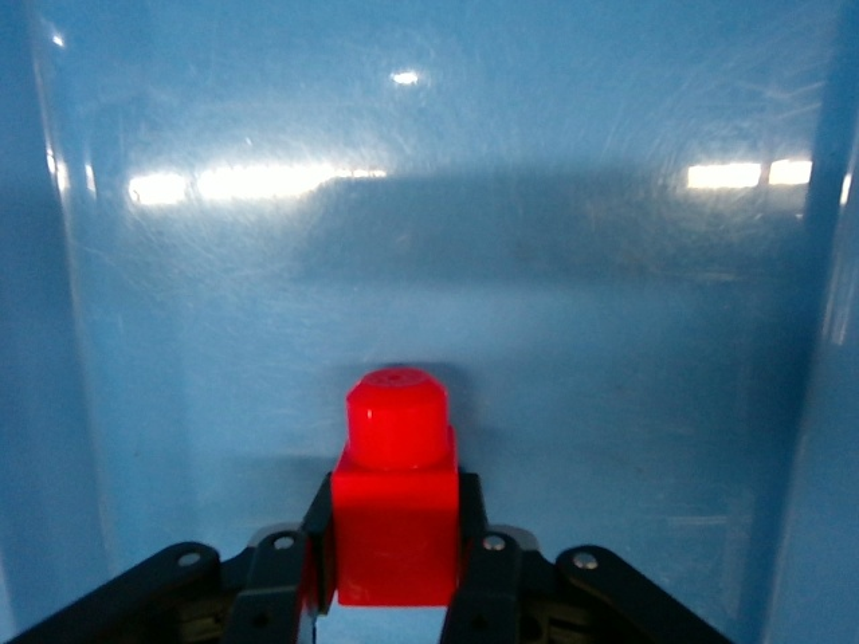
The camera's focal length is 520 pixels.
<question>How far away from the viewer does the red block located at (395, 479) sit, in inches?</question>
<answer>5.0 in</answer>
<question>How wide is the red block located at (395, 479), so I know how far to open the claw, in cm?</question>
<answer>3.1 cm</answer>
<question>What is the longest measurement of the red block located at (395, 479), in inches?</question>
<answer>2.4 in</answer>
